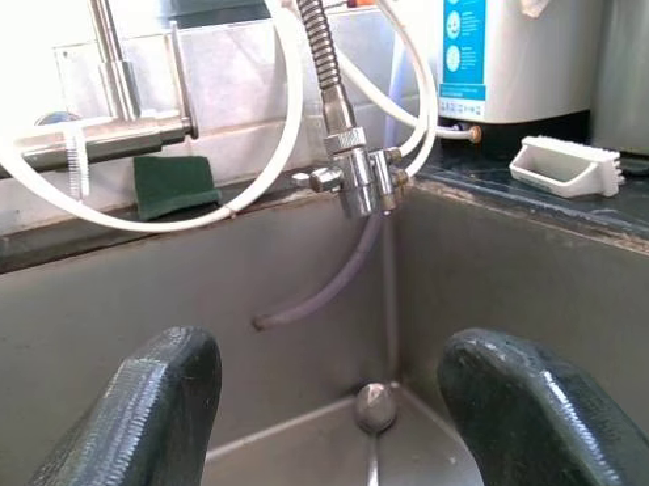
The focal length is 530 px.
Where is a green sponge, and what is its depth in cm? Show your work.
Location: (172, 184)
Endpoints: (137, 188), (212, 180)
Size in pixels = sqrt((212 - 137)**2 + (188 - 180)**2) = 75 px
Physical size ~ 6.0 cm
Distance from the camera = focal length * physical size / size in pixels = 530 * 6.0 / 75 = 42.4 cm
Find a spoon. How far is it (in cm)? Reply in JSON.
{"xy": [376, 405], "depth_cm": 49.0}
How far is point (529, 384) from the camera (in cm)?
7.4
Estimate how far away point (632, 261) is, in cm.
26.7
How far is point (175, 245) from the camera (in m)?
0.397
